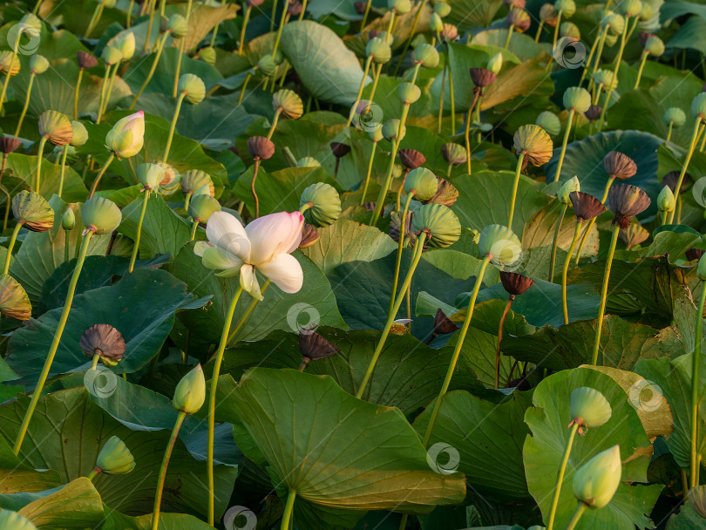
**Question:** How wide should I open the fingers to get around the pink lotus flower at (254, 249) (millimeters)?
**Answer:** Around 176 millimeters, I'd say.

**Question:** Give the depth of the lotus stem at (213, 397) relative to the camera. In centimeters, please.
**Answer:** Depth: 195.6 centimeters.

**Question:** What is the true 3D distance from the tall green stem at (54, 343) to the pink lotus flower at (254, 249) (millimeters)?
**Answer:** The distance is about 427 millimeters.

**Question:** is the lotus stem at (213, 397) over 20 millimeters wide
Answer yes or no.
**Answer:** no

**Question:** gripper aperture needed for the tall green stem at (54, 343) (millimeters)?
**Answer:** My estimate is 10 millimeters.

